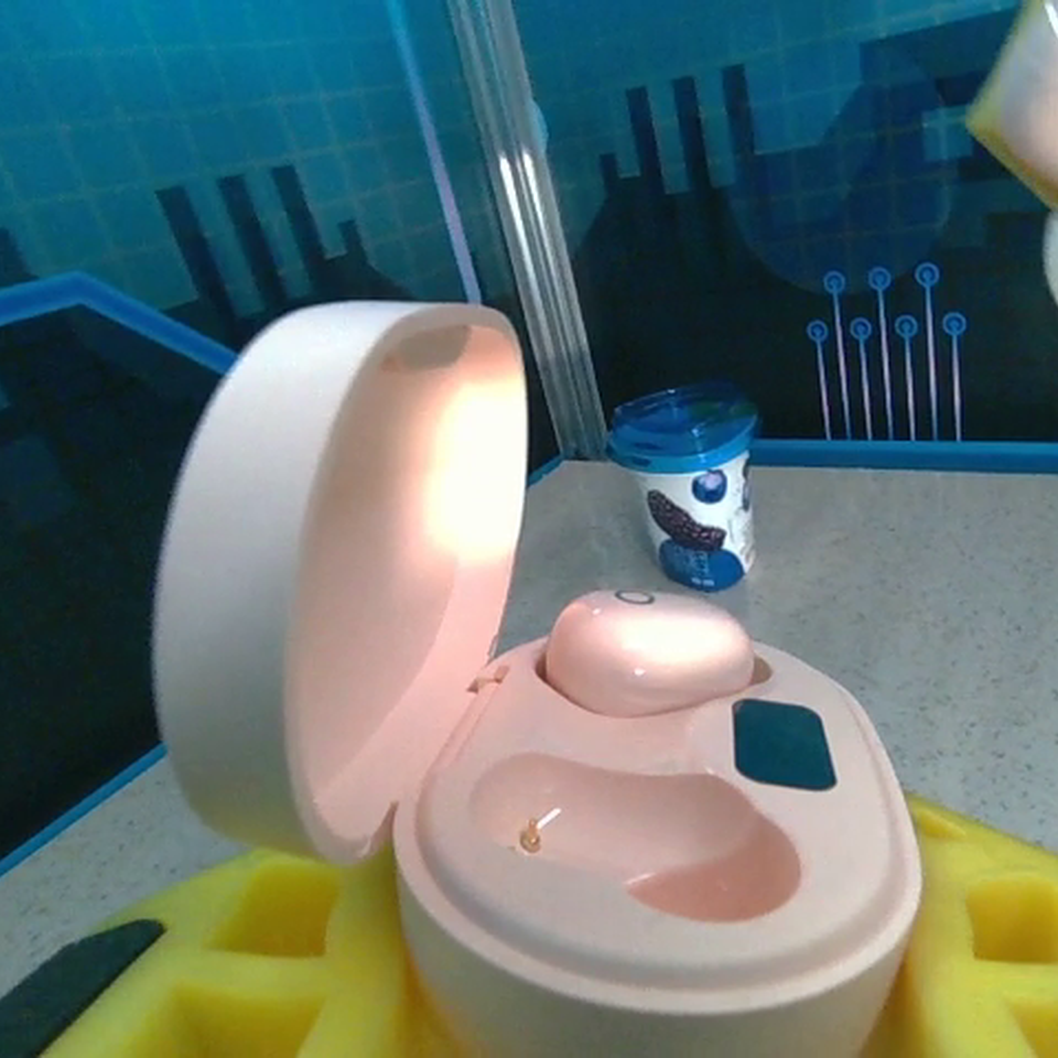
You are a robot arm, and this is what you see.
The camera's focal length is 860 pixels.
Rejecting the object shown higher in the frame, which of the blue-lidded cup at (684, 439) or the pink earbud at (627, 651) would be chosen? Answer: the pink earbud
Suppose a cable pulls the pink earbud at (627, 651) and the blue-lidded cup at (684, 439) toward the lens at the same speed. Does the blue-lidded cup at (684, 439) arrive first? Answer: no
